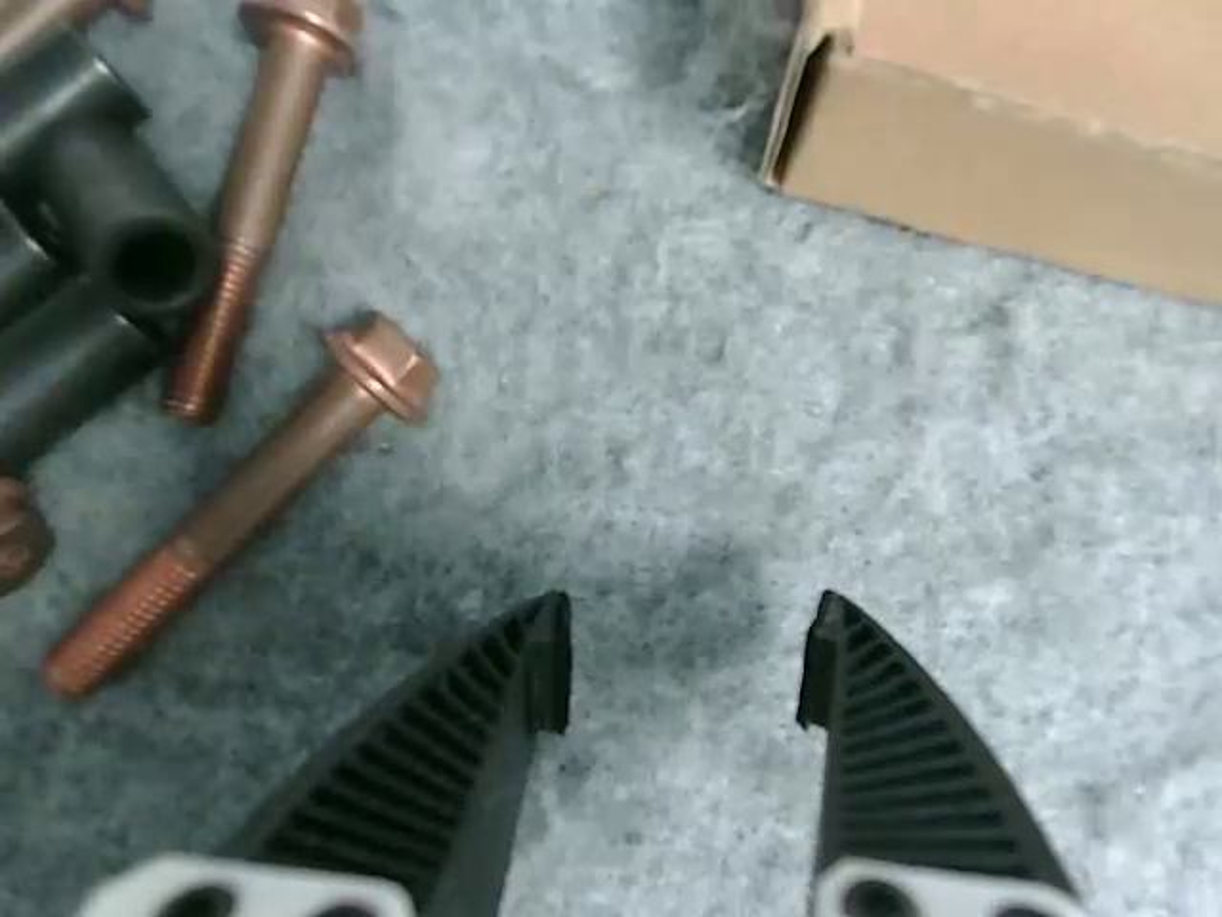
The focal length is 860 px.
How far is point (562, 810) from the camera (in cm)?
12.8
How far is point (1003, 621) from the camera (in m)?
0.13
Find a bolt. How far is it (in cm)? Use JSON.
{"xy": [384, 373], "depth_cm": 12.5}
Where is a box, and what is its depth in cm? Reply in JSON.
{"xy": [1045, 128], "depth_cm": 11.2}
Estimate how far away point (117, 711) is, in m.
0.13
